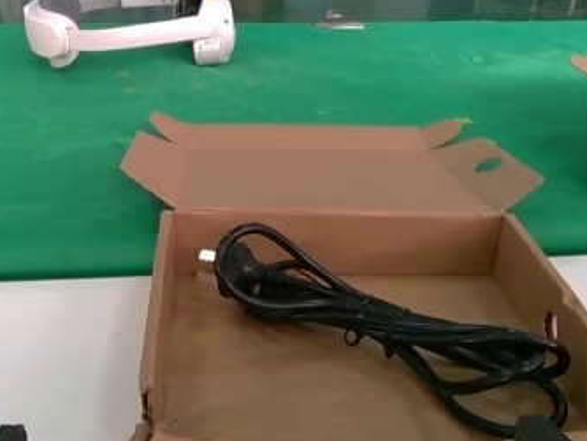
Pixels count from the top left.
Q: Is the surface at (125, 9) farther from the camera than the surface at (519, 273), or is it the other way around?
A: The surface at (125, 9).
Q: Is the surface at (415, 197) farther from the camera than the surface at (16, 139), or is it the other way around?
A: The surface at (16, 139).
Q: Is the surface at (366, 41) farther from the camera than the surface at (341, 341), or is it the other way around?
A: The surface at (366, 41).
